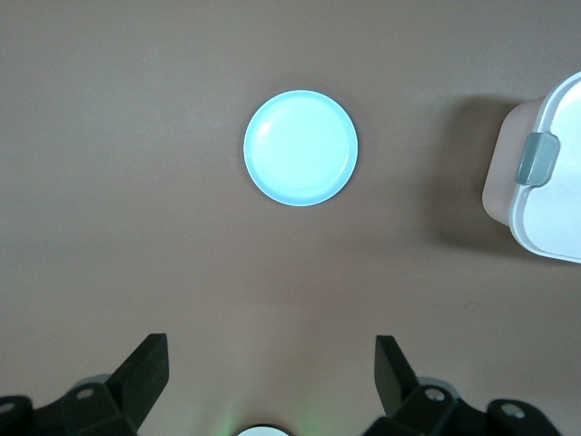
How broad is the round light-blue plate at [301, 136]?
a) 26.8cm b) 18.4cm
b)
